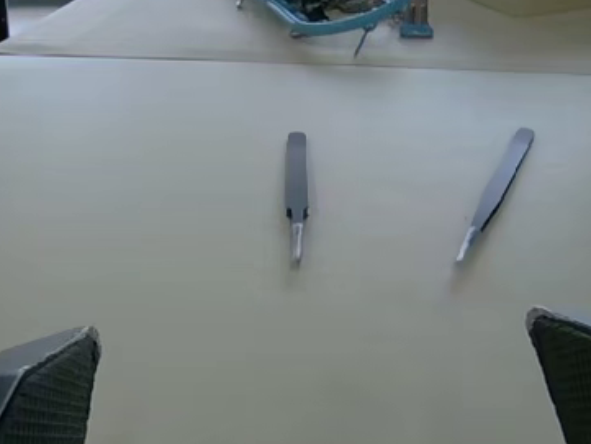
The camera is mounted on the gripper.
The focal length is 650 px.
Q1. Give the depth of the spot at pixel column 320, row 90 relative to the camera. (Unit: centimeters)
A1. 37.1 cm

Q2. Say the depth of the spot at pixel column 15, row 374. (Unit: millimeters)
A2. 72 mm

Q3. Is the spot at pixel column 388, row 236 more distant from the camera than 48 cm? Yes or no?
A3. no

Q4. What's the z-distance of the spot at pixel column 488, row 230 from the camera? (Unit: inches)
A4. 9.5 in

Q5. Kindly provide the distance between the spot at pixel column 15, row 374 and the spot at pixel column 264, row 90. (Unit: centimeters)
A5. 31.5 cm

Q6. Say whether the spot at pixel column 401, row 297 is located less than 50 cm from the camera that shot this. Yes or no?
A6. yes

